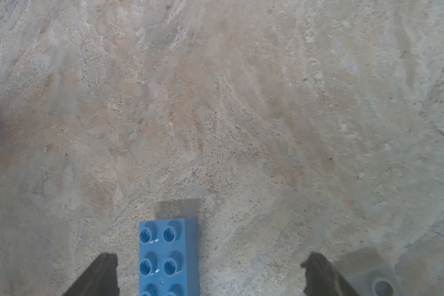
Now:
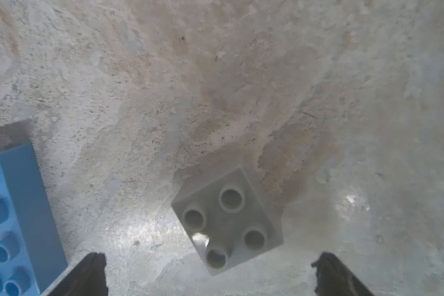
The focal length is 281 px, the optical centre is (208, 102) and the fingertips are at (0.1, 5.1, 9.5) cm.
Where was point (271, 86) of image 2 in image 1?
[405, 206]
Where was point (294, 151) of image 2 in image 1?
[429, 265]
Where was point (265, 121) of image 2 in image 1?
[400, 233]
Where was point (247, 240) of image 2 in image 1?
out of view
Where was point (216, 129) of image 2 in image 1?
[356, 233]
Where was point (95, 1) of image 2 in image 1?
[266, 125]
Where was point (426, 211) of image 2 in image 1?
out of view
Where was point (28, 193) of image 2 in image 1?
[192, 257]
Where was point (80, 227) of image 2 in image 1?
out of view
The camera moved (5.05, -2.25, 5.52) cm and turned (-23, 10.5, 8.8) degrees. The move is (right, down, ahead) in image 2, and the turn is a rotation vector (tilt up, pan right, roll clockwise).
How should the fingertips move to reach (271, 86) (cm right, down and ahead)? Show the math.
In image 1: (405, 206)
Lens distortion: small
Without the rotation = (405, 206) rotated by (23, -10.5, -8.8) degrees = (333, 62)
Disparity in x = 333 - 271 = 62 px
Pixels from centre = 333 - 208 = 125 px
Depth = (focal length · move right - pixels from centre · move ahead) / disparity = (281 · 5.05 - 125 · 5.52) / 62 = (1419.05 - 690) / 62 = 729.05 / 62 = 11.8 cm
Right of the camera = (x - centre x) · depth / focal length = (271 - 208) · 11.8 / 281 = 2.6 cm
Down from the camera = (y - centre y) · depth / focal length = (86 - 102) · 11.8 / 281 = -0.7 cm
Offset = (right, down, depth) - fingertips = (2.6, -0.7, 11.8) - (0.1, 5.1, 9.5) = (2.5, -5.8, 2.3) cm
Would closing now pinch that exact spot? no
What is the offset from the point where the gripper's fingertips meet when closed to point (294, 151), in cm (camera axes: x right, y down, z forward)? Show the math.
In image 1: (429, 265)
Lens distortion: small
Without the rotation = (429, 265) rotated by (23, -10.5, -8.8) degrees = (348, 104)
Disparity in x = 348 - 294 = 54 px
Pixels from centre = 348 - 208 = 140 px
Depth = (focal length · move right - pixels from centre · move ahead) / disparity = (281 · 5.05 - 140 · 5.52) / 54 = (1419.05 - 772.8) / 54 = 646.25 / 54 = 12.0 cm
Right of the camera ≈ 3.7 cm
Down from the camera ≈ 1.9 cm
Offset = (right, down, depth) - fingertips = (3.7, 1.9, 12.0) - (0.1, 5.1, 9.5) = (3.6, -3.2, 2.5) cm
Would closing now pinch that exact spot? no
